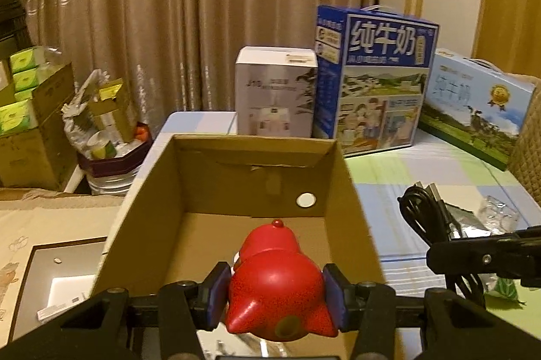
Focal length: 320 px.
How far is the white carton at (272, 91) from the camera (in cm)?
54.1
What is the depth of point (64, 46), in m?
1.293
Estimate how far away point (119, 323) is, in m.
0.071
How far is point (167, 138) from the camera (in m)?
0.640
